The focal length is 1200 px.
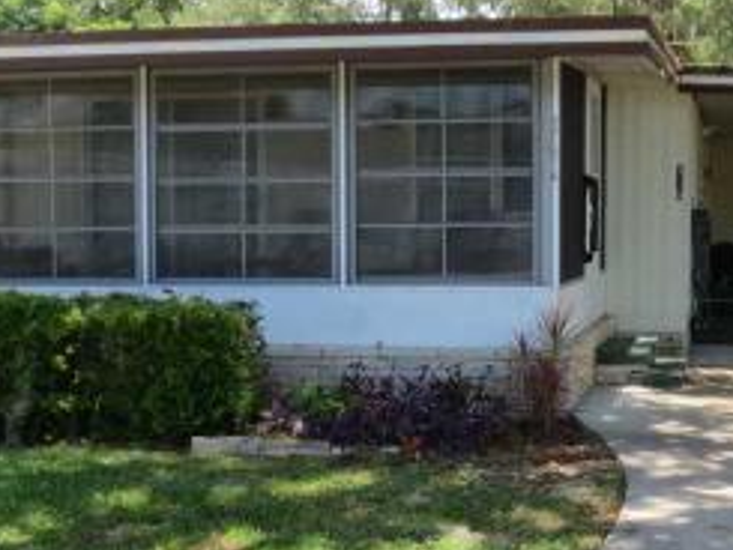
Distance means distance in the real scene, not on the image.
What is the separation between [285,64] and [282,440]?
2981 mm

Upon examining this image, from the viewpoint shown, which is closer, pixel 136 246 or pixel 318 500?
pixel 318 500

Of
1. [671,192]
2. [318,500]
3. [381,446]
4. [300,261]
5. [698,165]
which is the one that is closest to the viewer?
[318,500]

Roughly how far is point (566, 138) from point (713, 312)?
6.23 meters

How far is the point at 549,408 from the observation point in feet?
26.3

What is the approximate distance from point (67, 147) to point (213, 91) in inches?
54.1

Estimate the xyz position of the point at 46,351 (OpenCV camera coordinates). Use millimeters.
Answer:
(-2147, 514, 8631)

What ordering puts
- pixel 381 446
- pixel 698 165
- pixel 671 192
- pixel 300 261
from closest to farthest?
pixel 381 446 < pixel 300 261 < pixel 671 192 < pixel 698 165

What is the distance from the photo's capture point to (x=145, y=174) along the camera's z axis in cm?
994

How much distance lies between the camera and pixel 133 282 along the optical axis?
10.0 m

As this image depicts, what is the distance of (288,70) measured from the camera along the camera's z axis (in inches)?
373

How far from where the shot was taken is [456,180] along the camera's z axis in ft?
30.0

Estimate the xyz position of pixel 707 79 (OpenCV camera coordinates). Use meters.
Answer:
(3.26, -1.88, 11.15)

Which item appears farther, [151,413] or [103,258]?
[103,258]

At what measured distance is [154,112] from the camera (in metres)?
9.90

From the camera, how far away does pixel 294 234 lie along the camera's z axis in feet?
31.5

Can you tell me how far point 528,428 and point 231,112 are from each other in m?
3.56

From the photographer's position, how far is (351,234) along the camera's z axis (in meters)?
9.38

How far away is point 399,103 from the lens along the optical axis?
925 centimetres

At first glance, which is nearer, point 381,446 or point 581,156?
point 381,446

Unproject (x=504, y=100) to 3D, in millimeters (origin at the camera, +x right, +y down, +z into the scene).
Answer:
(1036, -1319, 8958)

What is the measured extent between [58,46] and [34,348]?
94.1 inches

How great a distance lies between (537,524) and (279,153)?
4.48m
